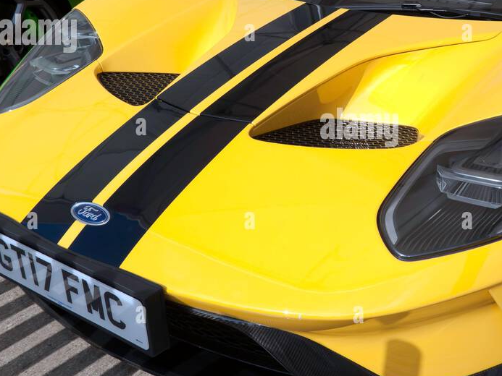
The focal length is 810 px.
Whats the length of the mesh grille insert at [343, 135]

0.4 metres.

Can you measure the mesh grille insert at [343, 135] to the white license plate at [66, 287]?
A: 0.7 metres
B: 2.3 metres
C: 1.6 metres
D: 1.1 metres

A

